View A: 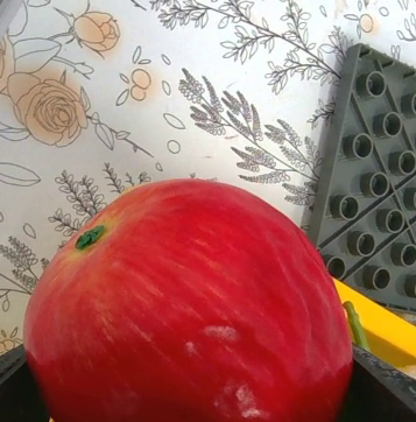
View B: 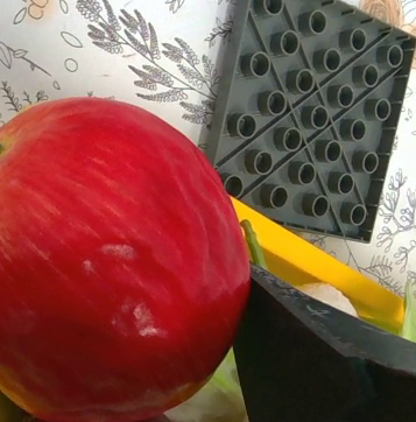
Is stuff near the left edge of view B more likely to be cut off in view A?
no
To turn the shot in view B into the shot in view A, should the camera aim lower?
no
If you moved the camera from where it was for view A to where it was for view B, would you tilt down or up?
down
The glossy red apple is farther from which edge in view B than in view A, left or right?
right
